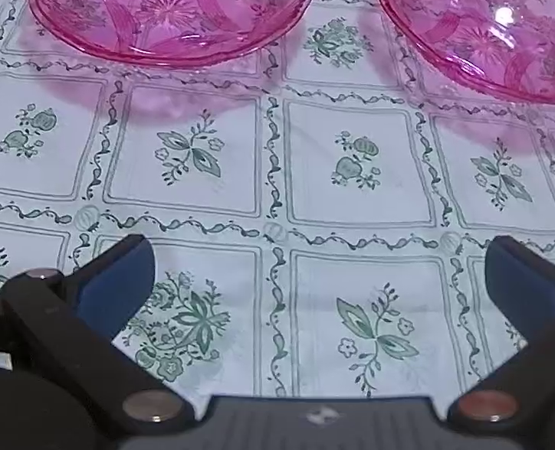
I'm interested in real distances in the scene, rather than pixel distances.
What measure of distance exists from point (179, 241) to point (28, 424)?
0.205 metres

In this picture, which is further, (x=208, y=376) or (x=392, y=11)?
(x=392, y=11)

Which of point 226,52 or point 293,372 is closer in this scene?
point 293,372

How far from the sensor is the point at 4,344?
0.299 ft

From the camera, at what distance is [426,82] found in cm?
35.2

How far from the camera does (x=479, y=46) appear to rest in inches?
15.07

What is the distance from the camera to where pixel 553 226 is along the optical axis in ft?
0.993

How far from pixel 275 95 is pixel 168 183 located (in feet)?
0.292

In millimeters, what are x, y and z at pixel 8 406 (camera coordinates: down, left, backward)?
(24, 33, -63)

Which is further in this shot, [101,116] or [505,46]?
[505,46]

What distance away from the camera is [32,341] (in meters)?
0.081

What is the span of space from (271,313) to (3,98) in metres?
0.193

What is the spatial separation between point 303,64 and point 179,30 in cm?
8.5

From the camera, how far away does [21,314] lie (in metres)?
0.084

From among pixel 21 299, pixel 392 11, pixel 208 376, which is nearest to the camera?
pixel 21 299

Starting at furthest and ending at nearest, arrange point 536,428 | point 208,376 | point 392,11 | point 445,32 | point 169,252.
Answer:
point 445,32 > point 392,11 > point 169,252 > point 208,376 > point 536,428

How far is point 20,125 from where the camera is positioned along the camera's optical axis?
0.949ft

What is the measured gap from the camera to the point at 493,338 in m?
0.257

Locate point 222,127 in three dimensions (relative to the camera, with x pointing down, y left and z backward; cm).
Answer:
(-5.3, 3.0, -30.9)

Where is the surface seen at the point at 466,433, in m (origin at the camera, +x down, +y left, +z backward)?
(0.025, -0.021, -0.062)

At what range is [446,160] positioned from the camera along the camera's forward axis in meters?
0.318

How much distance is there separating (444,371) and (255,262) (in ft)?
0.327

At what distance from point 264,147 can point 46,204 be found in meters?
0.118
